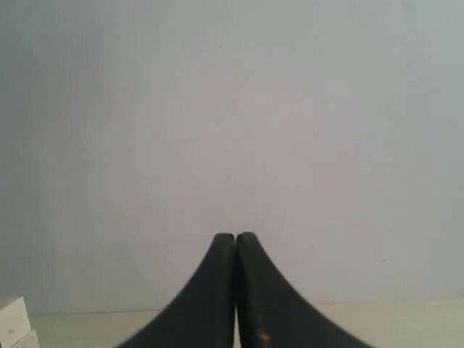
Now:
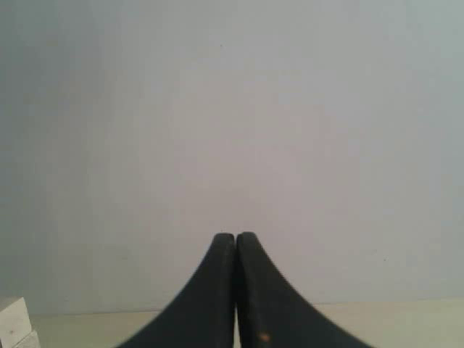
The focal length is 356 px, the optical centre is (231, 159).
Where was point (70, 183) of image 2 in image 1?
[69, 183]
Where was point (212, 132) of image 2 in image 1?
[211, 132]
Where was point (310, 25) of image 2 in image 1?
[310, 25]
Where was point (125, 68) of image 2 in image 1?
[124, 67]
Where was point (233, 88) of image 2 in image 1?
[233, 87]
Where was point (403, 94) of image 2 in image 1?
[403, 94]
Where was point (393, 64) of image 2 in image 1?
[393, 64]
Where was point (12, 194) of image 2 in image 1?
[11, 194]
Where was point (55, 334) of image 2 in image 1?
[54, 334]
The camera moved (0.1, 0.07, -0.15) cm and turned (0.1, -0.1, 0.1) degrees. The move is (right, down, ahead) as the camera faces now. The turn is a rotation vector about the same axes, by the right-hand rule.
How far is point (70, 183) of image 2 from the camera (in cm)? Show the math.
In image 1: (69, 183)
Lens distortion: small
Without the rotation = (69, 183) rotated by (-0.1, 0.1, -0.1) degrees = (70, 184)
Shift in y = 184 − 183 = 1 px, too small to triangulate
Depth by eye ≈ 71.5 cm
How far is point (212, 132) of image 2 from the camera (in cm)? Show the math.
In image 1: (211, 132)
Lens distortion: small
Without the rotation = (211, 132) rotated by (-0.1, 0.1, -0.1) degrees = (212, 133)
Shift in y = 133 − 132 = 1 px, too small to triangulate
Depth by eye ≈ 66.1 cm
